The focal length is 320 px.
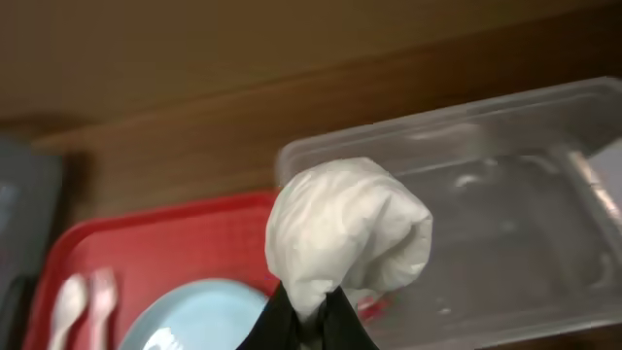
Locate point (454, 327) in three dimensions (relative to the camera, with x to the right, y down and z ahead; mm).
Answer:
(138, 144, 294)

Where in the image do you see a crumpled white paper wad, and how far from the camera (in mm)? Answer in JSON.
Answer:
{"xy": [347, 228], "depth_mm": 75}

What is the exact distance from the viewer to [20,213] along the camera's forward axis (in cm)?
36.8

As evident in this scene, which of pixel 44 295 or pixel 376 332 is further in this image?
pixel 44 295

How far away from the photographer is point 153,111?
46.6 cm

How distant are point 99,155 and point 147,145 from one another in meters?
0.070

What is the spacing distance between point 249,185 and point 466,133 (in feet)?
0.819

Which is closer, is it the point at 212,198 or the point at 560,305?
the point at 560,305

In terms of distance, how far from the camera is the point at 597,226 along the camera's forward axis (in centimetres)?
31.4

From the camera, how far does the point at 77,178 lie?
429 mm

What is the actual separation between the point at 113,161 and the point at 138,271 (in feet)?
0.551

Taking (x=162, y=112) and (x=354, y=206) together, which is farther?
(x=162, y=112)

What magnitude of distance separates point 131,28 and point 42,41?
0.325ft

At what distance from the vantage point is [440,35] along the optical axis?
44.2cm

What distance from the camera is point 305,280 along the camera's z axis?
74 millimetres

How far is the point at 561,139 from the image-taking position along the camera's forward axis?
34.0cm

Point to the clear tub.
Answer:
(486, 224)

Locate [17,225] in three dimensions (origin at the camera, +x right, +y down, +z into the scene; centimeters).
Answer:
(-33.7, 5.9, 36.2)

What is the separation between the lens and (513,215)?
1.100 feet
